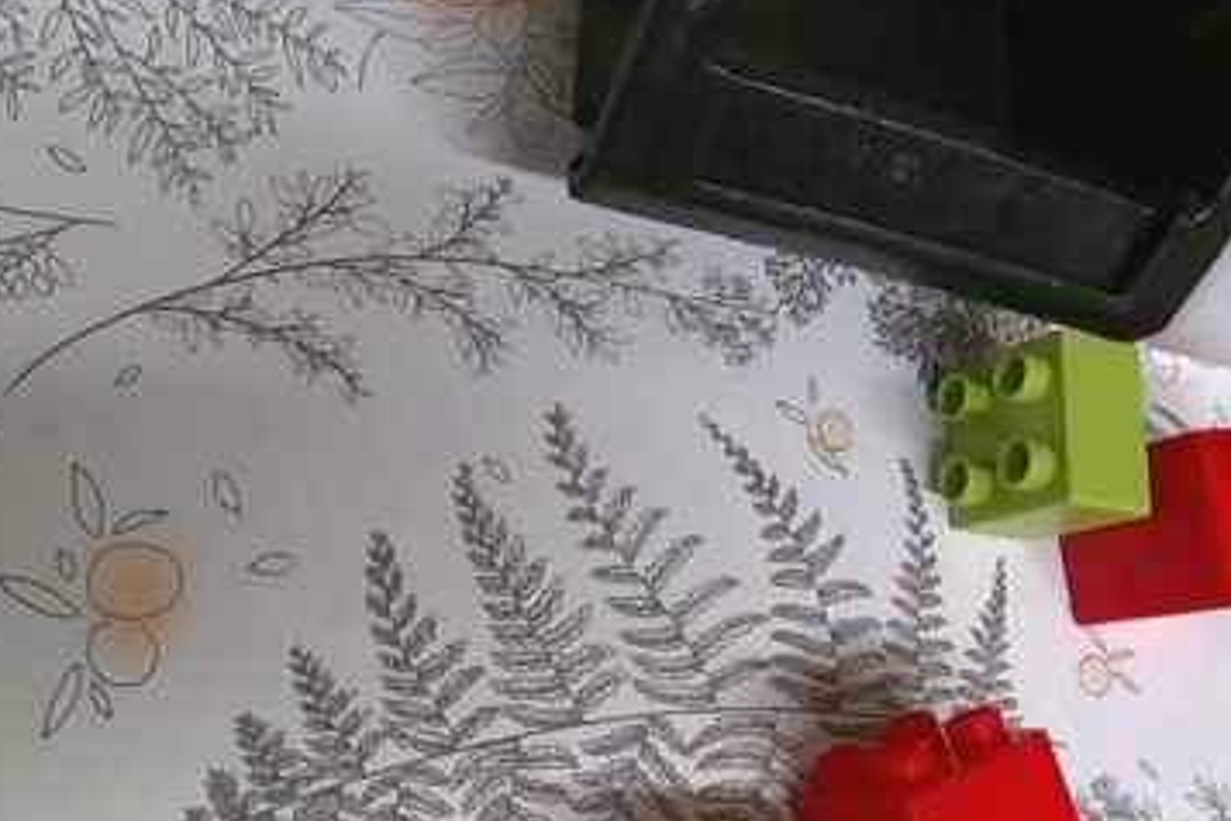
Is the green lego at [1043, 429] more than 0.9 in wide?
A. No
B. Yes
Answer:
B.
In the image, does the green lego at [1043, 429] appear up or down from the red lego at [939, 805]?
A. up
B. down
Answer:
A.
